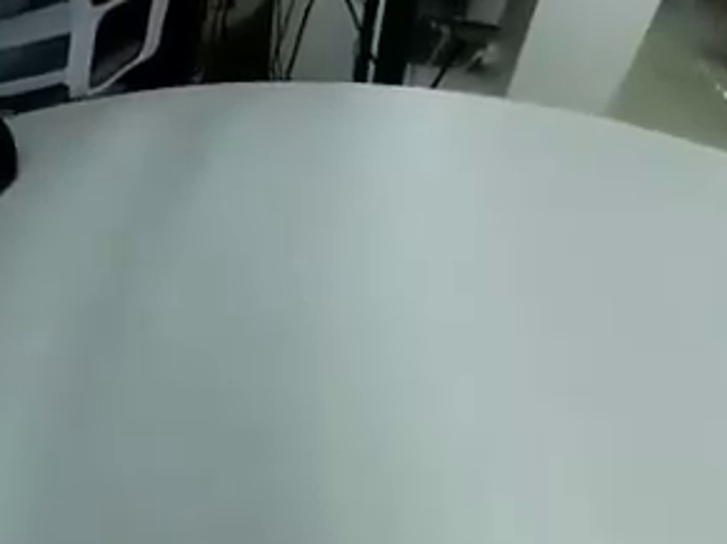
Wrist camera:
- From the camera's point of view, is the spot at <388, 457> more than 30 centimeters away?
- No.
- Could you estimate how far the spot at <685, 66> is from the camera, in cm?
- The spot at <685, 66> sits about 274.6 centimeters away.
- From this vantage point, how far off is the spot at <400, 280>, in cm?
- 21.5 centimeters, roughly.
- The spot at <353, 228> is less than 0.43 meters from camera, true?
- Yes.
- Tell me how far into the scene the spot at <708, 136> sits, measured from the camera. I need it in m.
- Roughly 2.035 meters from the viewpoint.
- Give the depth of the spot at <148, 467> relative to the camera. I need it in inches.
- 6.2 inches or so.
